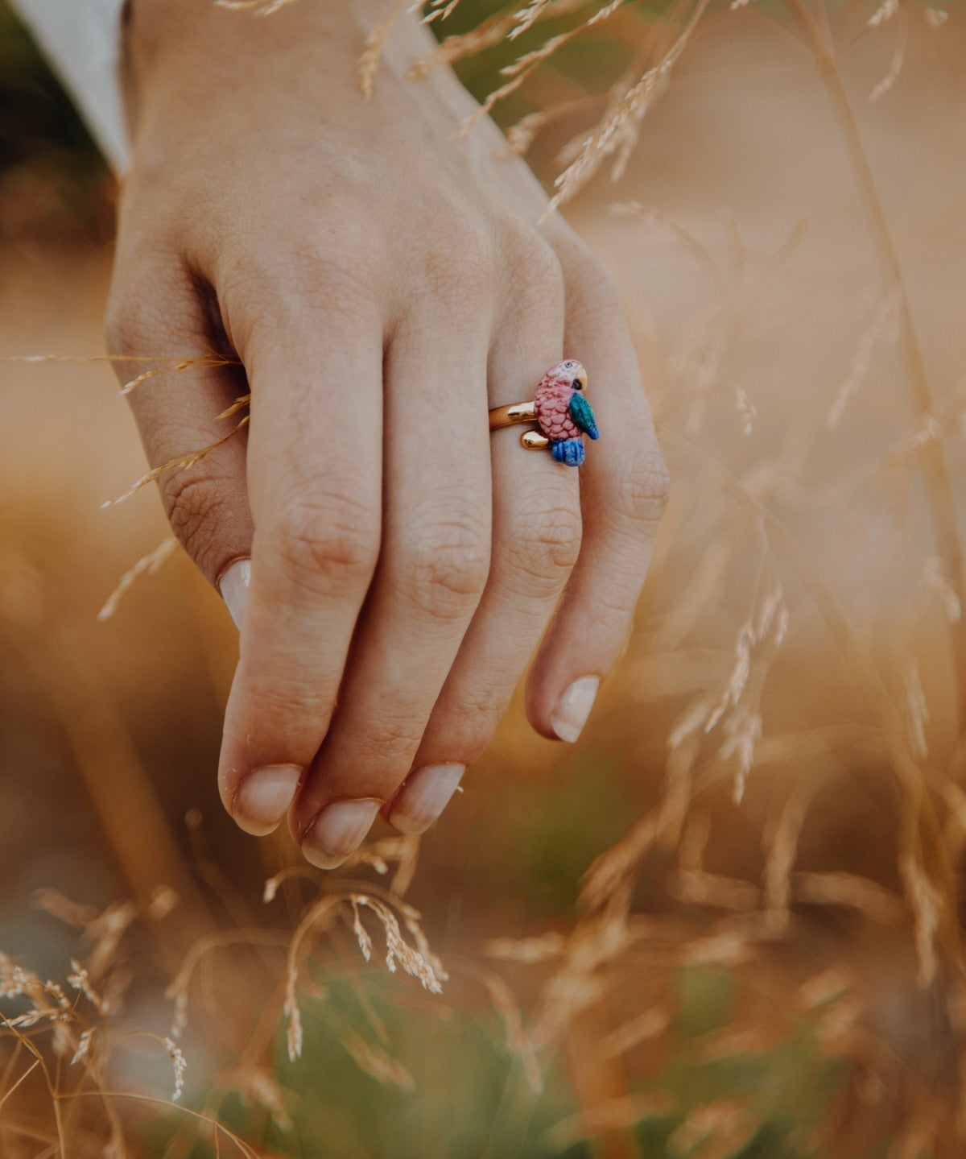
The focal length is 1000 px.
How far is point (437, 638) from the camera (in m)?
0.14
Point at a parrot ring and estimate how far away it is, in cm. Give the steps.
Location: (554, 414)
Edge pixels: (528, 450), (585, 370)
Apparent size = √((585 − 528)² + (450 − 370)²) = 98 px
True size ≈ 1.4 cm
Depth = focal length × true size ÷ apparent size = 1000 × 1.4 ÷ 98 = 14.3 cm
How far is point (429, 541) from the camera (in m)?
0.14
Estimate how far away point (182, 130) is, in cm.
15.8
